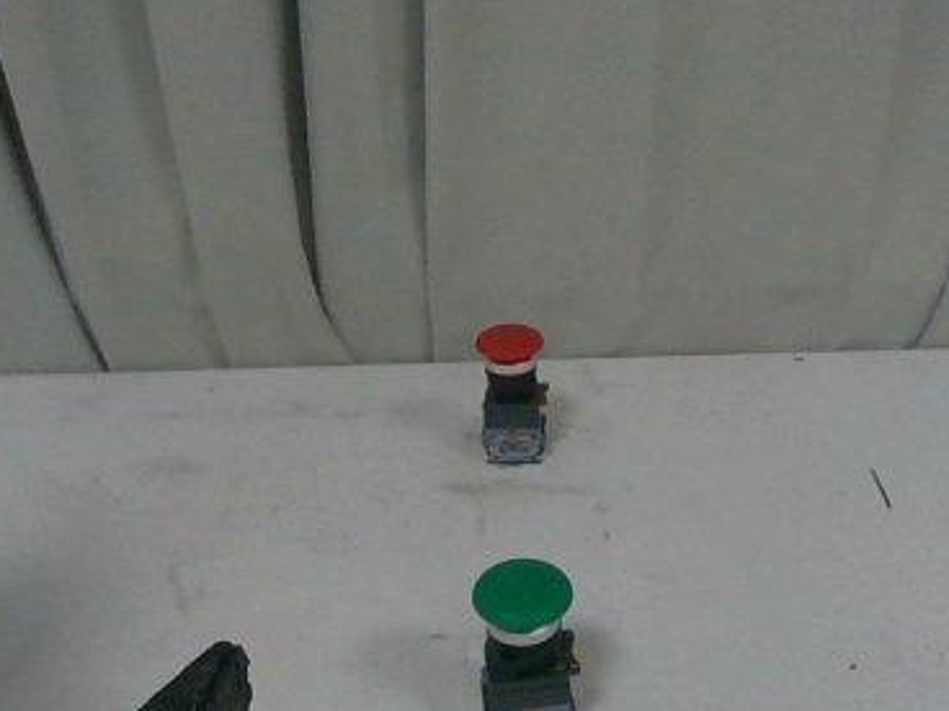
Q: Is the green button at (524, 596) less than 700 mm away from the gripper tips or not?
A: yep
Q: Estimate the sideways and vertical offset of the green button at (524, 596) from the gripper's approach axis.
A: 17 mm left / 187 mm down
